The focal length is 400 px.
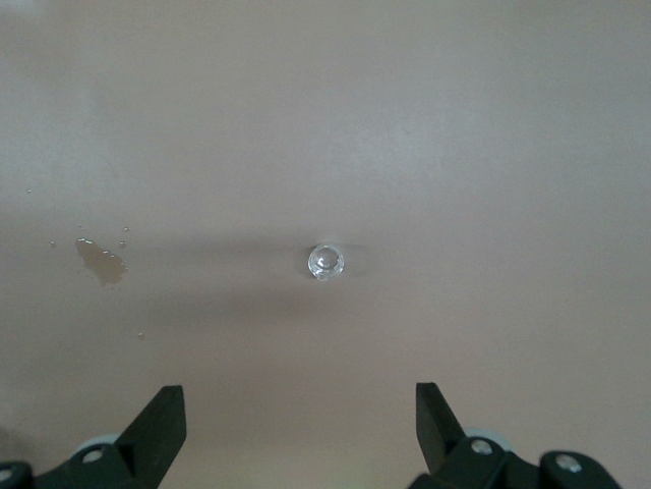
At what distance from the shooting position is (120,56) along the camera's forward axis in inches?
22.78

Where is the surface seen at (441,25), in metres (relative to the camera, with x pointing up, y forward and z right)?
(0.318, 0.565, 0.165)

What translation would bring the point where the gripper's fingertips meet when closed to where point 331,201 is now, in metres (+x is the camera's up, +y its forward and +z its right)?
(0.129, 0.444, 0.016)

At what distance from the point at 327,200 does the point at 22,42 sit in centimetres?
50.5

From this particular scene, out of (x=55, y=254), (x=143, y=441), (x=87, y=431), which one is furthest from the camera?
(x=87, y=431)

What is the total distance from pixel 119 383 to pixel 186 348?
0.443 ft

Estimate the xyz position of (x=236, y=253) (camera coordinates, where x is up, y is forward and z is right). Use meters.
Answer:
(-0.011, 0.623, -0.144)

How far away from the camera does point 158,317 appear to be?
64.1cm

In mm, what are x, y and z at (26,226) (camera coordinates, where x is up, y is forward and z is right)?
(31, 621, -480)

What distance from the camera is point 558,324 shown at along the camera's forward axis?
632 millimetres

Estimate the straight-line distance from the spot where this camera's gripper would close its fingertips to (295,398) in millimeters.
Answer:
537

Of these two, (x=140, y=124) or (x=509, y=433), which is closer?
(x=140, y=124)

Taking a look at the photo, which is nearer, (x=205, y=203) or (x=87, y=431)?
(x=205, y=203)

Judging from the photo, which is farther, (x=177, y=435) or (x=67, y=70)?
(x=67, y=70)

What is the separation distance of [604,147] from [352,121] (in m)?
0.382

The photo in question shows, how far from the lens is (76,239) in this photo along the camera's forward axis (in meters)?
0.623

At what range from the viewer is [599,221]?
60.4 cm

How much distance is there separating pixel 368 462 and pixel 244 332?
0.313 metres

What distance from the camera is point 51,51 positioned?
1.897 feet

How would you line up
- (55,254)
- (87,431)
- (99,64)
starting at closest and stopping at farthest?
(99,64) < (55,254) < (87,431)

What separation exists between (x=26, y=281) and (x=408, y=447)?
0.693 m

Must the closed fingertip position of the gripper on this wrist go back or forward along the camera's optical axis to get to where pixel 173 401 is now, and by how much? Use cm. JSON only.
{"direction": "back", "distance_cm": 2.6}

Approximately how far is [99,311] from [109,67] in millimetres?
381

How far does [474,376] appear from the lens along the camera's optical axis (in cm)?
65.0

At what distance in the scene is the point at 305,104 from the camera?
1.919 ft

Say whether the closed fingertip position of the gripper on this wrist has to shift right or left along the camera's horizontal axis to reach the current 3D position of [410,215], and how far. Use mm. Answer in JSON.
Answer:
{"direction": "right", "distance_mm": 139}

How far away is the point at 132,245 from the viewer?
62.4 cm
